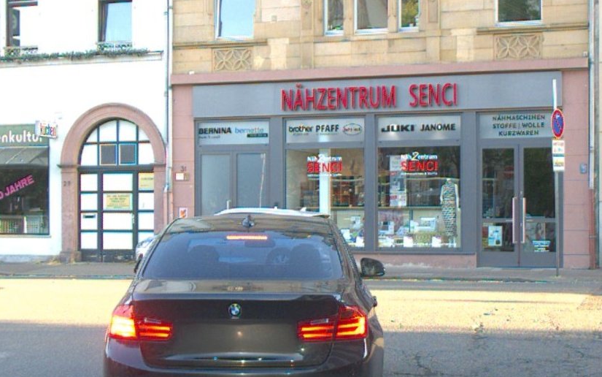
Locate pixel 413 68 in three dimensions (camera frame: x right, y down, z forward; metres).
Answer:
(2.69, -2.74, 28.16)

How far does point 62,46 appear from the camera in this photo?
31544 mm

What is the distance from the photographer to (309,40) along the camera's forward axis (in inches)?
1150

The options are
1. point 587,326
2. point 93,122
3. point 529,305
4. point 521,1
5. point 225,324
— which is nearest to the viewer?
point 225,324

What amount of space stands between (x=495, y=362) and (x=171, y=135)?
20.4 metres

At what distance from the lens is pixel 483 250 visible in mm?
27751

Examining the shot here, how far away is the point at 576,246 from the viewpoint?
26963mm

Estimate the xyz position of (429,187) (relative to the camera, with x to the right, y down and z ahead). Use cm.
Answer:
(340, -2, 3115)

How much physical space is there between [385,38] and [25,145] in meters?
10.3

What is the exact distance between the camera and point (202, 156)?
3023cm

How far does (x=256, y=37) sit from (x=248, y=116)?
1.89 metres

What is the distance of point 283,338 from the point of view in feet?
22.0

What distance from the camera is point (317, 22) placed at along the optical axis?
95.8ft

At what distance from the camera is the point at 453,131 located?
92.0 feet

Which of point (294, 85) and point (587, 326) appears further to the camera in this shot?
point (294, 85)

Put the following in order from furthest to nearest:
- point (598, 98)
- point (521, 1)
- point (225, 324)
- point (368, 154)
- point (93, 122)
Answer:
point (521, 1)
point (93, 122)
point (368, 154)
point (598, 98)
point (225, 324)

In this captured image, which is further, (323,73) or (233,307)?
(323,73)

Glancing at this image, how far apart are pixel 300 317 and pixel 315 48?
2275 centimetres

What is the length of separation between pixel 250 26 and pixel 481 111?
31.5 feet

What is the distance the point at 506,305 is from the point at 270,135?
46.5ft

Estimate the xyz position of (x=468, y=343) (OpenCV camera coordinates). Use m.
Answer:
(1.75, 1.53, 12.26)

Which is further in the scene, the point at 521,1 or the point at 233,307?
the point at 521,1

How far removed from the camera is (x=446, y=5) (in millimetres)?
28095
